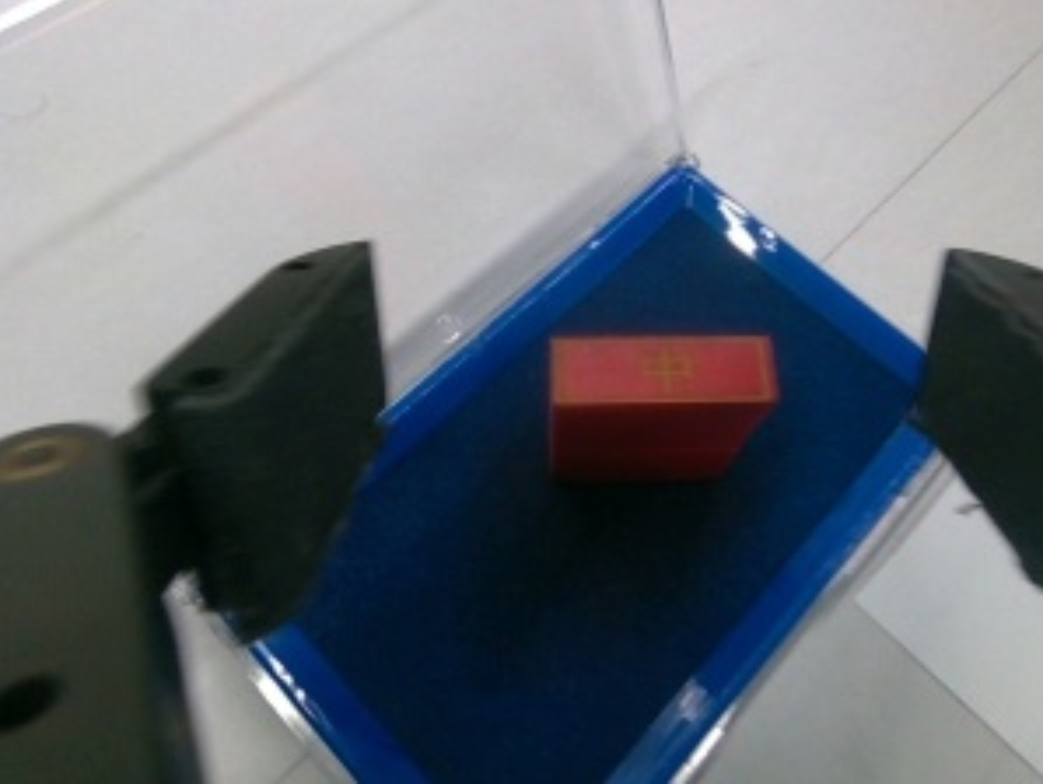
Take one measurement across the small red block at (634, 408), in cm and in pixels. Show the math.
Physical size ≈ 3.3 cm
Opposite edges: (549, 410), (773, 405)
Size in the image = √((773 - 549)² + (410 - 405)²) = 224 px
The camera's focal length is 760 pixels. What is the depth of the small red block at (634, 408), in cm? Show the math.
Depth = focal length · physical size / size in the image = 760 · 3.3 / 224 = 11.2 cm
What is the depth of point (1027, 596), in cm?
15.3
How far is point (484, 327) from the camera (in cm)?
15.4
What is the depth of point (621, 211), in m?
0.17
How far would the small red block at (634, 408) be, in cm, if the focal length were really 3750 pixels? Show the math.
Depth = focal length · physical size / size in the image = 3750 · 3.3 / 224 = 55.2 cm
